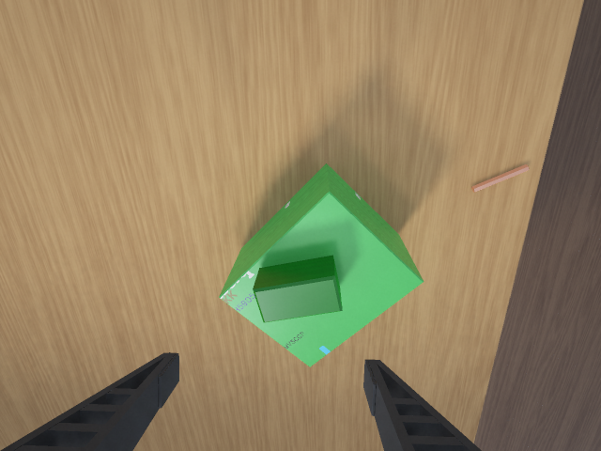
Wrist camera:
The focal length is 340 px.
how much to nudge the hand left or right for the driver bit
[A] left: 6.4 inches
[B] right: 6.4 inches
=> [B] right: 6.4 inches
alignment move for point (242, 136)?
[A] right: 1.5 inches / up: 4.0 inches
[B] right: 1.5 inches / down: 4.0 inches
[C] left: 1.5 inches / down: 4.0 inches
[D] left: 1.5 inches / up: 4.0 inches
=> [D] left: 1.5 inches / up: 4.0 inches
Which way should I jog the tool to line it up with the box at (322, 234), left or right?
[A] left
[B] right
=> [B] right
